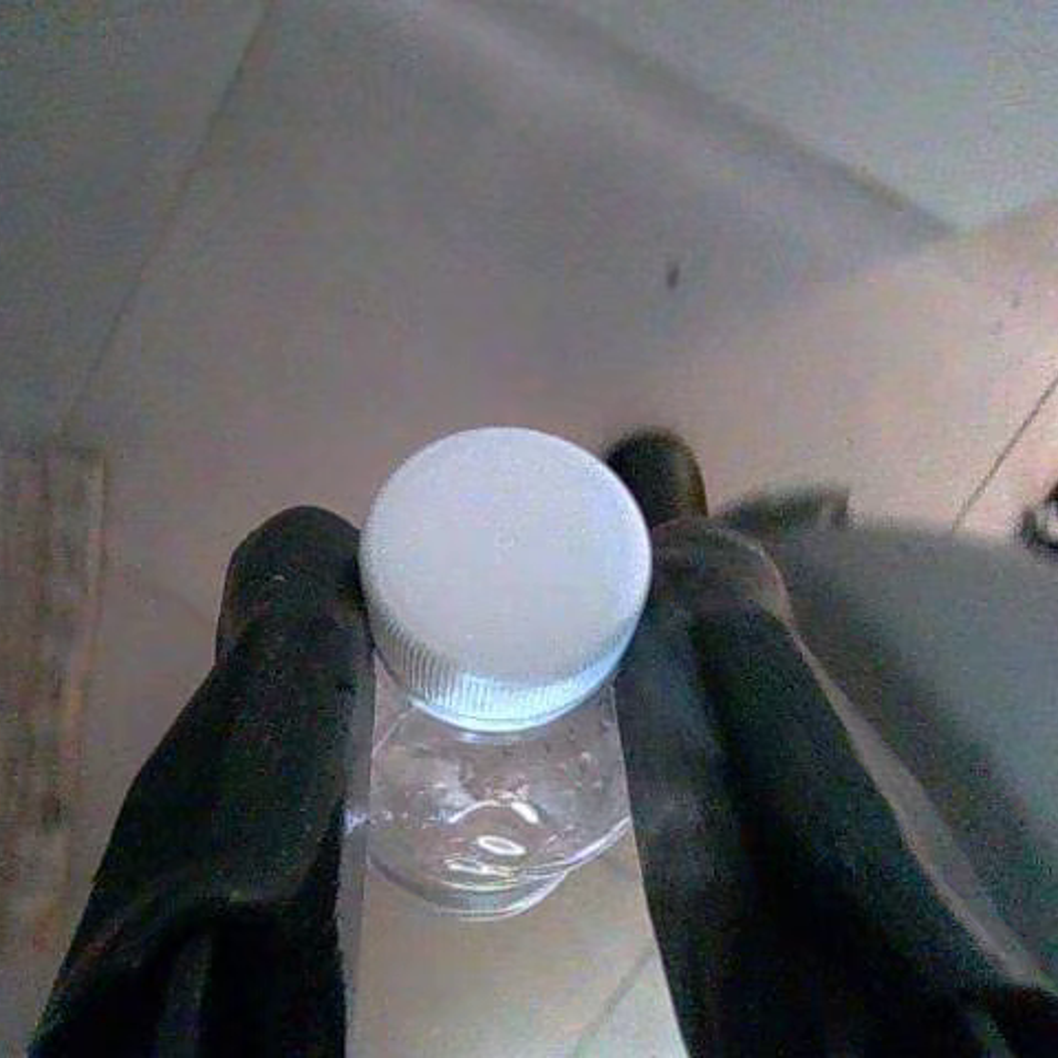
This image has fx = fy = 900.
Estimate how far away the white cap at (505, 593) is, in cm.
8.9
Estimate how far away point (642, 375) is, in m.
0.63
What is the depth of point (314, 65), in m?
0.64
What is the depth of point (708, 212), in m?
0.61
